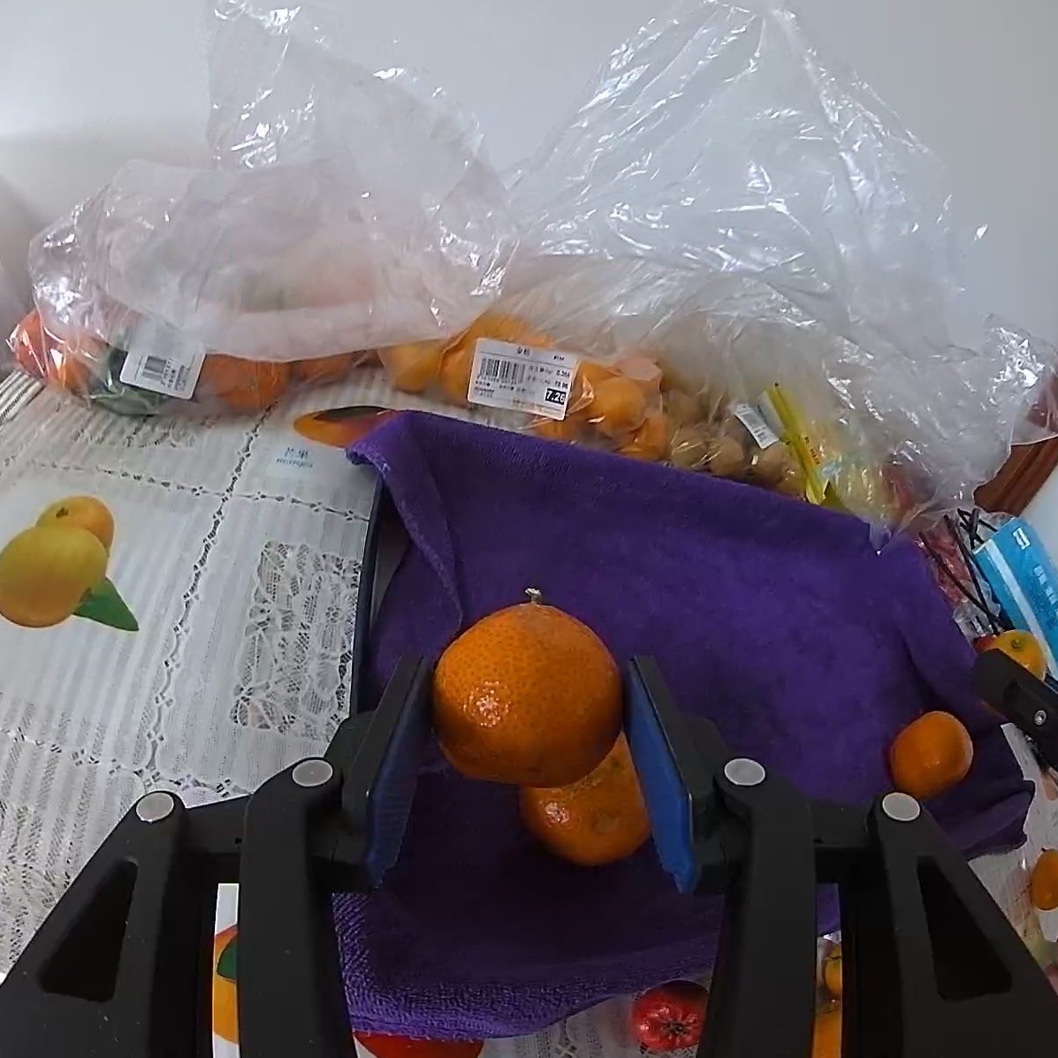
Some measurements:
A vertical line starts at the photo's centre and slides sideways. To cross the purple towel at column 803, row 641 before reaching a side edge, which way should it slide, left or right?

right

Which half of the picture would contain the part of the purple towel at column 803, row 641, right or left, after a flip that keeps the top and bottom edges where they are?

left

